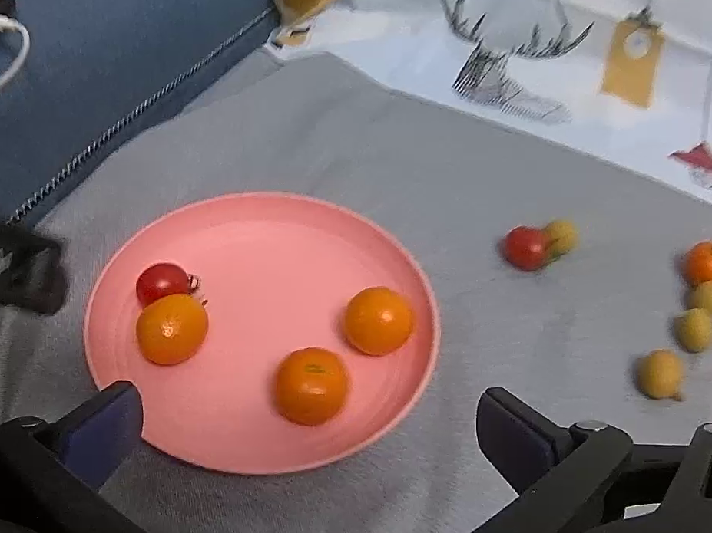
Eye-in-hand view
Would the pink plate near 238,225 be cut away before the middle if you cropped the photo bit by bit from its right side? no
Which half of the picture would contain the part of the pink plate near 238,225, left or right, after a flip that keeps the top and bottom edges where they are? right
